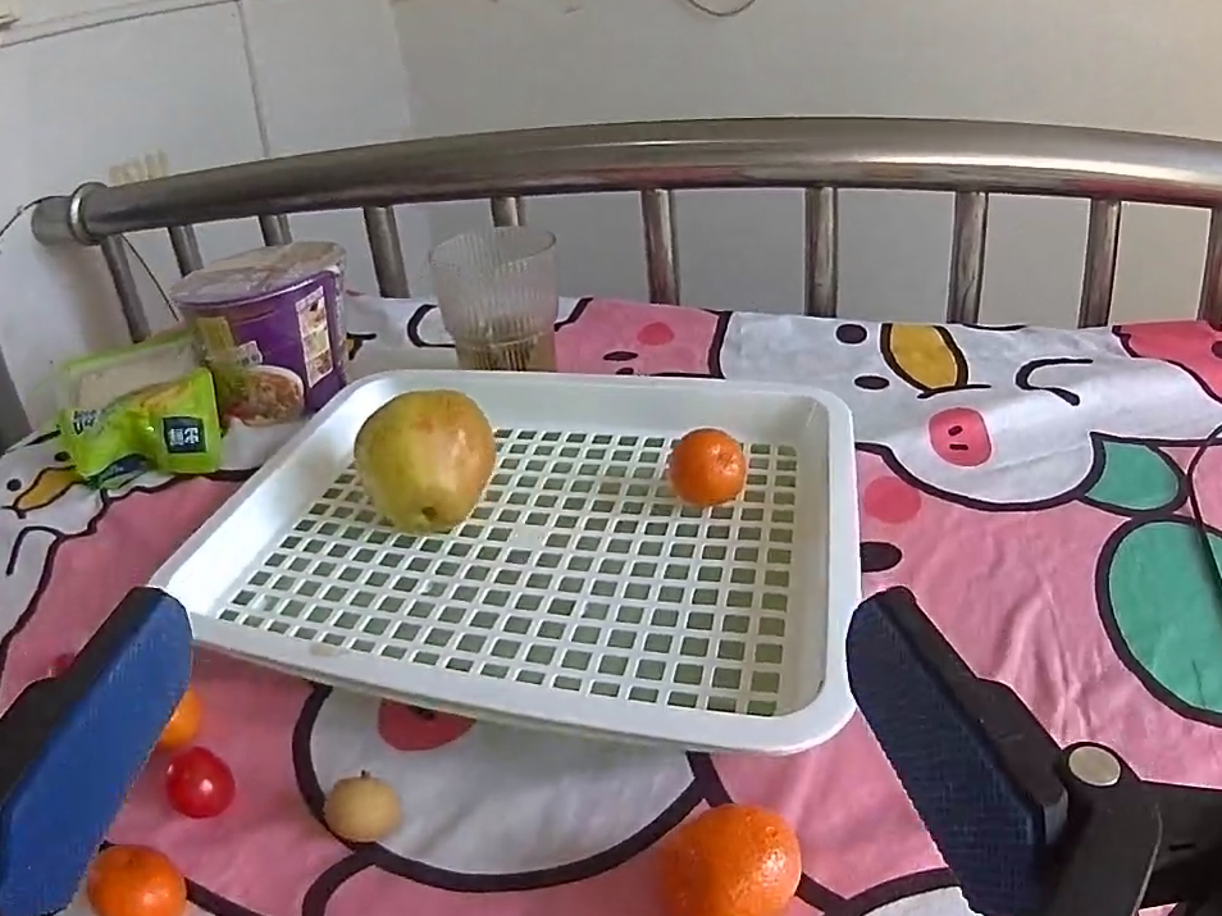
If the tray at pixel (584,601) marks the destination, how far should the pear at pixel (428,445) travel left/right, up/down and forward/back as the camera sees it? (Unit: centimeters)
7.3 centimetres right; 6.7 centimetres down; 3.8 centimetres back
Is a gripper opening of 3 centimetres too small to fit around the pear?
Yes
